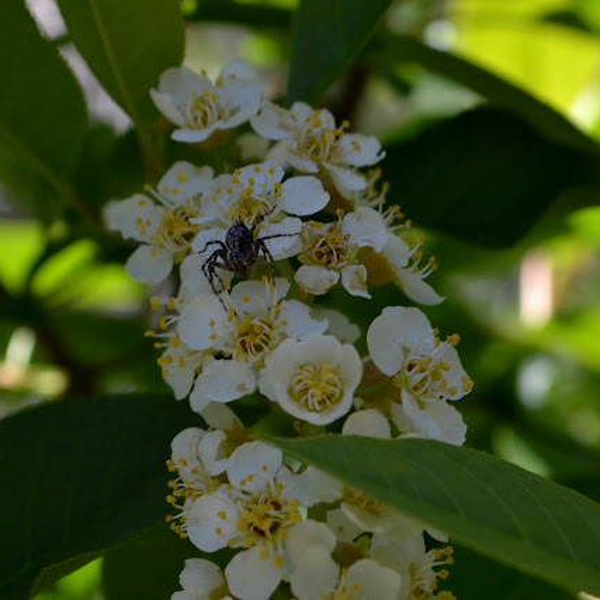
Operator: From where the camera sits, does the spot at <40, 87> lie nearer than the white petal @ <309, 486>? Reply YES or NO.
Robot: NO.
Operator: Say the depth of the flower center @ <267, 520>. Report lengths in cm. Tell me briefly.
Robot: Estimated at 14.4 centimeters.
Operator: depth from camera for the green leaf @ <485, 89>
Report lengths in cm. Tell me briefly.
Robot: The green leaf @ <485, 89> sits about 19.9 centimeters away.
